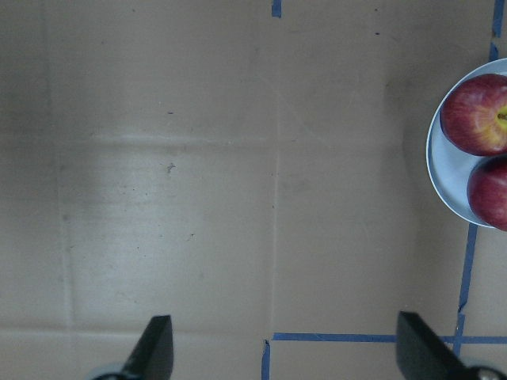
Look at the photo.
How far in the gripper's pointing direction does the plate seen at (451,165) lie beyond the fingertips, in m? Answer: 0.255 metres
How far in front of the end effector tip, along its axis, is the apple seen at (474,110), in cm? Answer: 18.9 centimetres
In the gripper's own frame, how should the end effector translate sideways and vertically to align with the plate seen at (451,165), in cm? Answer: Right: 20.7 centimetres, up: 6.2 centimetres
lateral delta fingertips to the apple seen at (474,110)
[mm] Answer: Right: 190 millimetres
